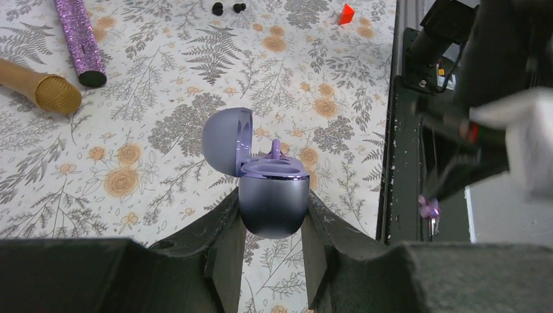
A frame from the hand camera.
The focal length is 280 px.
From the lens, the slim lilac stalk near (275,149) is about 137 mm away.
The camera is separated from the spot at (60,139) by 364 mm.
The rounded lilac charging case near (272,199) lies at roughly 99 mm from the camera.
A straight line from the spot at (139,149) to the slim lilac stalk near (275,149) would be 303 mm long.
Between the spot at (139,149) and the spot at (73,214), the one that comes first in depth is the spot at (73,214).
